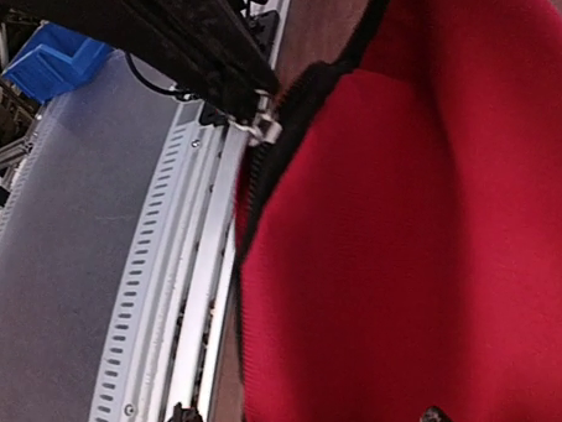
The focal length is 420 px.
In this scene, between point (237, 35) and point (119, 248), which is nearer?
point (237, 35)

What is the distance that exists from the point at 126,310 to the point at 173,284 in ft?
0.188

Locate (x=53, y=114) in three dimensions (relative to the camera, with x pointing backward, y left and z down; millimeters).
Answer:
(-712, 437, -182)

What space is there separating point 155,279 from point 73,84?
1.741 ft

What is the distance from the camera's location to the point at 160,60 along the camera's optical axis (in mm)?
91

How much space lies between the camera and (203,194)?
1.319ft

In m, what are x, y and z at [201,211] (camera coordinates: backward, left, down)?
(-0.392, 0.075, 0.000)

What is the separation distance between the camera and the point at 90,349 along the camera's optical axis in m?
0.361

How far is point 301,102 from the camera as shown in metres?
0.108

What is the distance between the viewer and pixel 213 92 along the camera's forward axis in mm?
99

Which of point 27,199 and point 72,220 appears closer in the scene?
point 72,220

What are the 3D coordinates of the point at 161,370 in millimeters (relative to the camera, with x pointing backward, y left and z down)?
(-318, 98, 130)

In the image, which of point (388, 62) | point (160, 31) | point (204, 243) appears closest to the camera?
point (160, 31)

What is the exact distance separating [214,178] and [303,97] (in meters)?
0.314

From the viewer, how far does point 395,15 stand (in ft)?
0.502

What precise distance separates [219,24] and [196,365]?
277 mm

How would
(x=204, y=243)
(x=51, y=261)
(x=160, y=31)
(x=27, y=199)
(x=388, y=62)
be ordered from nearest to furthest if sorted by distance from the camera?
(x=160, y=31) < (x=388, y=62) < (x=204, y=243) < (x=51, y=261) < (x=27, y=199)

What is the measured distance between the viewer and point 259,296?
0.092 meters

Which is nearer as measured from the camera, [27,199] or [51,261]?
[51,261]

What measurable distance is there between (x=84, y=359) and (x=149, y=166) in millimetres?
224

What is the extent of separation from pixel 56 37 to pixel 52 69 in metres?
0.099

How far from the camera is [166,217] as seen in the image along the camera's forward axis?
0.406m

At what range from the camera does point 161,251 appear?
1.256 feet
